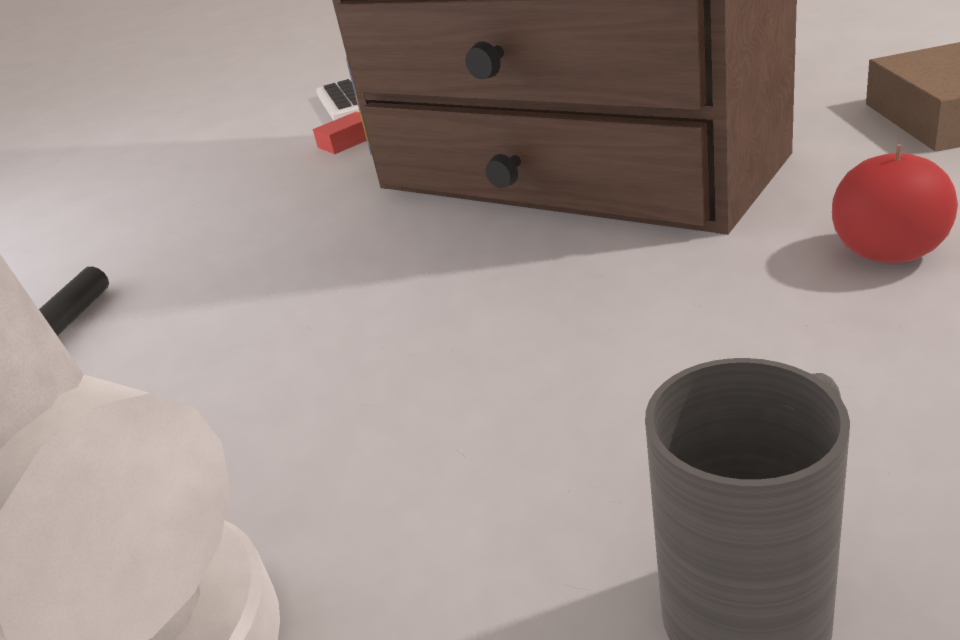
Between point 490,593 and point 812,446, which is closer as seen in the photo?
point 812,446

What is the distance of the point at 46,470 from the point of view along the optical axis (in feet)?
0.913

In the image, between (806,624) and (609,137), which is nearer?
(806,624)

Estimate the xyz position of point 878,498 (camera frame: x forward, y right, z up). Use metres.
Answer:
(0.402, 0.191, -0.085)

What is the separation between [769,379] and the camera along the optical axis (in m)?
0.329

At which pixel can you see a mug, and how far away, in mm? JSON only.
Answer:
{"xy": [747, 528], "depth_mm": 286}

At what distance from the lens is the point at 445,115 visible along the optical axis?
2.340 feet

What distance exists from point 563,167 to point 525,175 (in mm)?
39

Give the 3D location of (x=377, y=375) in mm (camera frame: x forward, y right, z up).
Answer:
(560, -68, -37)

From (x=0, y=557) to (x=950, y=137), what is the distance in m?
0.713

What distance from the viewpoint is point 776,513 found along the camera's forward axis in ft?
0.922

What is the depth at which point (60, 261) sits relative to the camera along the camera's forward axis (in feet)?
2.664

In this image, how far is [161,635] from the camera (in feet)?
1.156

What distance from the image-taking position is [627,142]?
0.627 m

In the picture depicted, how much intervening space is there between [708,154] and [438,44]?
0.764 ft

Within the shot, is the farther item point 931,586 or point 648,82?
point 648,82

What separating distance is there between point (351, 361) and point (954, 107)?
514mm

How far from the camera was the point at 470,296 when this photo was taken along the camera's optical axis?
2.048ft
